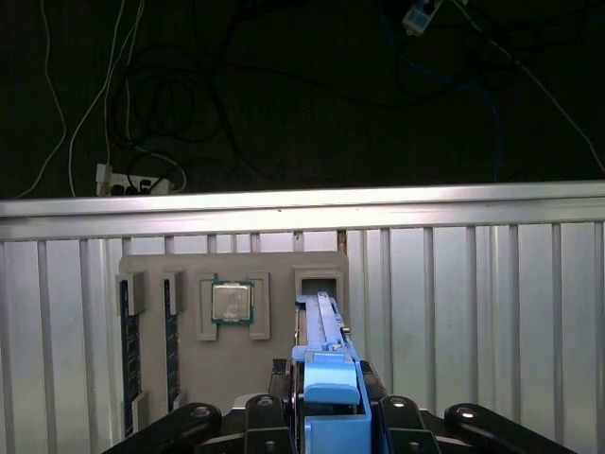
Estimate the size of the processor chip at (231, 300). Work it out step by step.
True span: about 3.6 cm
Endpoints: (231, 322), (232, 282)
Apparent span = sqrt((232 - 231)^2 + (322 - 282)^2) = 40 px
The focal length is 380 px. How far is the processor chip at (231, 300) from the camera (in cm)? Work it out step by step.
Distance from the camera = focal length * true span / apparent span = 380 * 3.6 / 40 = 34.2 cm
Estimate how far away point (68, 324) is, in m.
0.35
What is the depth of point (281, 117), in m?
1.18
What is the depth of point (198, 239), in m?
0.34
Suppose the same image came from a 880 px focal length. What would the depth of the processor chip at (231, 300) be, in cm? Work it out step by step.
Distance from the camera = focal length * true span / apparent span = 880 * 3.6 / 40 = 79.2 cm
